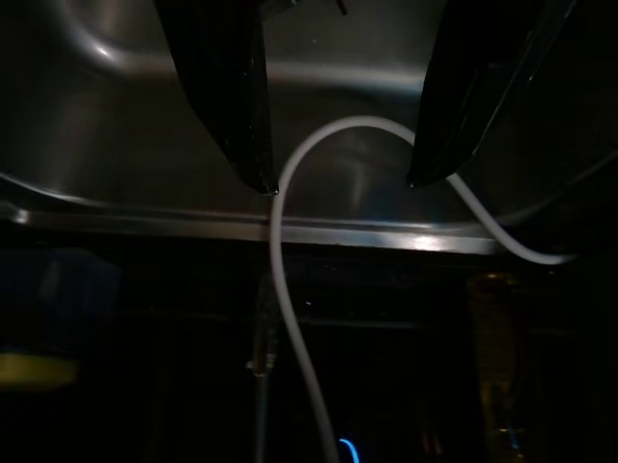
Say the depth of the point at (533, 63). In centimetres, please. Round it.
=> I'd say 6 centimetres.
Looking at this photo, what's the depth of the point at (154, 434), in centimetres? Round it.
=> It's 42 centimetres away.
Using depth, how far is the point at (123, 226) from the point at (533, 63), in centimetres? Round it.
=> roughly 41 centimetres
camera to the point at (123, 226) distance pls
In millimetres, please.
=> The point at (123, 226) sits about 400 millimetres away.
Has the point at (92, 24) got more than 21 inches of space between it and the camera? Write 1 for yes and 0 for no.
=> 0
